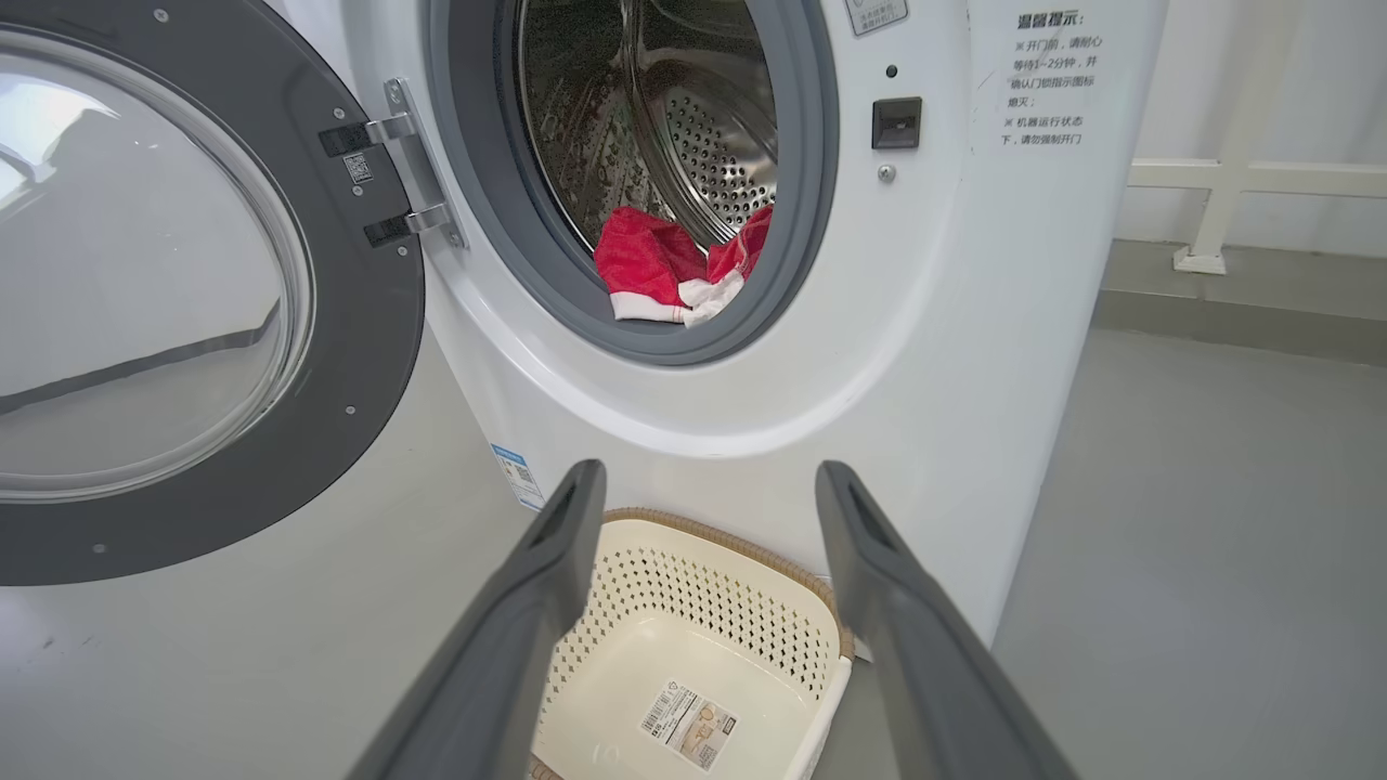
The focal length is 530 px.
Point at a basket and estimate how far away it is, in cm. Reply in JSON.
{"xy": [700, 667], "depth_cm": 52.3}
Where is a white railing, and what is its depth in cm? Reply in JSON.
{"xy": [1235, 174], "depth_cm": 77.4}
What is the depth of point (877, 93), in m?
0.250
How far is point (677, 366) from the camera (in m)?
0.445
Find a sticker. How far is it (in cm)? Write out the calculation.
Pixel: (690, 724)
Edge pixels: (654, 702), (724, 746)
Size in the image = sqrt((724 - 654)^2 + (746 - 702)^2) = 83 px
Actual size ≈ 7.5 cm
Depth = focal length * actual size / size in the image = 530 * 7.5 / 83 = 47.9 cm
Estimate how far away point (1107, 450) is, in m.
0.669
